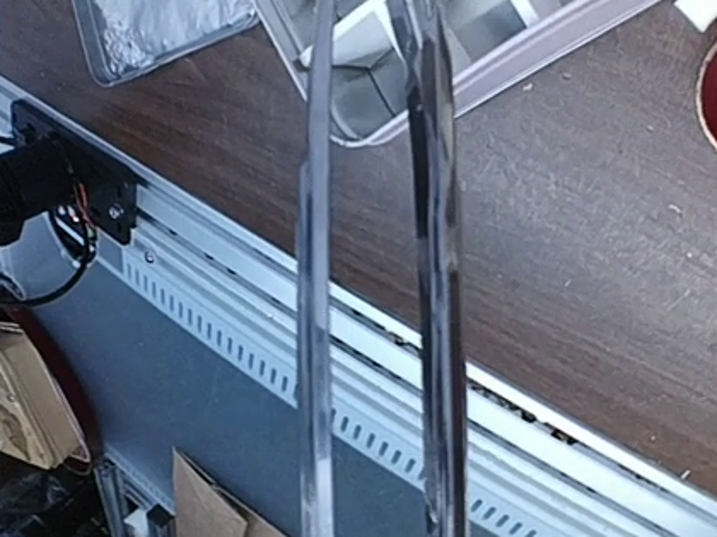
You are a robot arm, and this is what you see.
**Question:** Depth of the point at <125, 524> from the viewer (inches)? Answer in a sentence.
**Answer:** That's 31.3 inches.

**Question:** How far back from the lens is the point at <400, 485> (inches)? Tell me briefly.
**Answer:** 16.0 inches, roughly.

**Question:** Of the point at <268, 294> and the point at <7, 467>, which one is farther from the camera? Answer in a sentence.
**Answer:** The point at <7, 467> is further away.

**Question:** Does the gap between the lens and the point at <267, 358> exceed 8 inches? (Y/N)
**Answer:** Y

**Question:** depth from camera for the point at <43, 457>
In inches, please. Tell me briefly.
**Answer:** Approximately 26.5 inches.

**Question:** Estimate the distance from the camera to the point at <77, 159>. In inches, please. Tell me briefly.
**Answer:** Estimated at 17.5 inches.

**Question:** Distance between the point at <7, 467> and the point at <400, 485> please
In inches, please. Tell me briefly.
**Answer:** Straight line: 126.4 inches.

